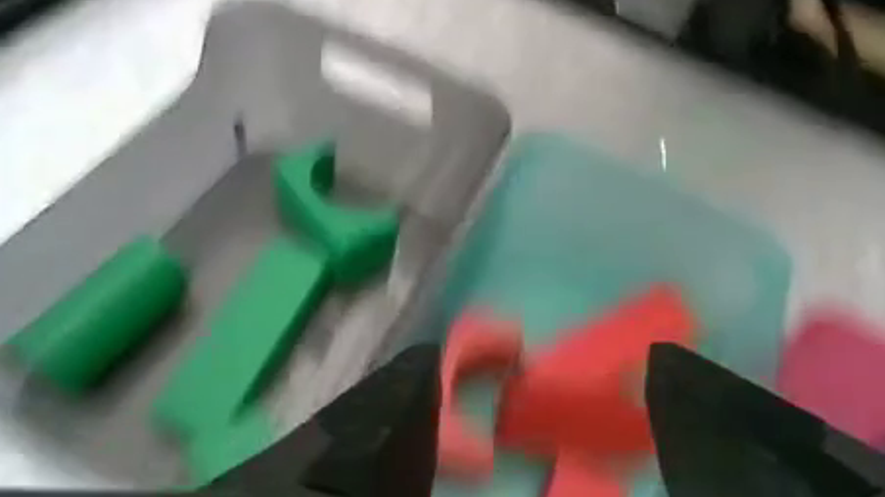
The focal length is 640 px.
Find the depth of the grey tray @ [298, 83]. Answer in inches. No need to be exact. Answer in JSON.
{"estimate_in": 11}
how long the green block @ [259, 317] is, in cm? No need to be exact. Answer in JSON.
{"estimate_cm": 9}
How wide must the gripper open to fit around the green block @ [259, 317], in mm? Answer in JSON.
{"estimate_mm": 33}
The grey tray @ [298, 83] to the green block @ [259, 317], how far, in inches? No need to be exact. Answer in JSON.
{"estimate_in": 4}
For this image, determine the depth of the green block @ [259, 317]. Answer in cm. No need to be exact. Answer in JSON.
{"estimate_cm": 25}
